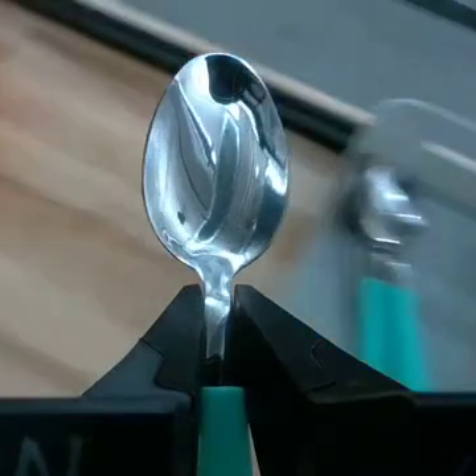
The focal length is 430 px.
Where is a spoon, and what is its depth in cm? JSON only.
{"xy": [216, 154], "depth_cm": 11.4}
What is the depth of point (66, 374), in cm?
28.4
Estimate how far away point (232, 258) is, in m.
0.110
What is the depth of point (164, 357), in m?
0.068
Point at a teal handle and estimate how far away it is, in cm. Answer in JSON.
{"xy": [392, 336], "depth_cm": 26.1}
